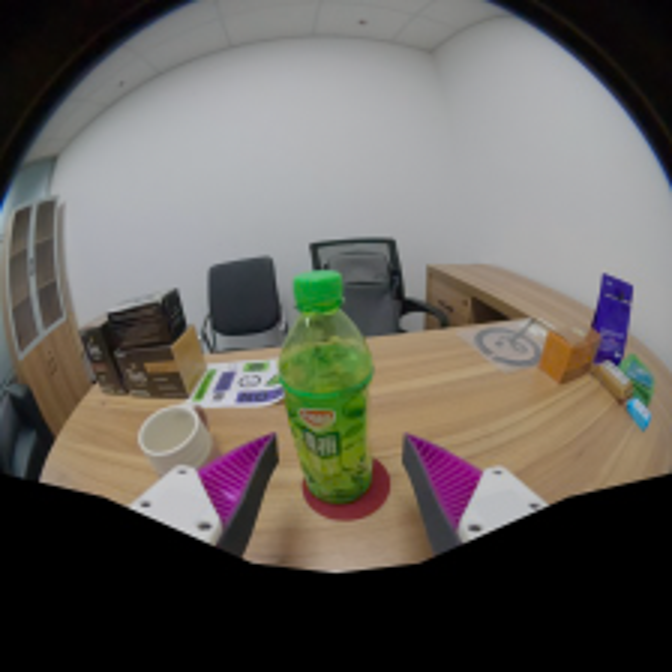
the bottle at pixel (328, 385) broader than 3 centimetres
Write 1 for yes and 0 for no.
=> 1
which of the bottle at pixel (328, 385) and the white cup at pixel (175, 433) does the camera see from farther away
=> white cup
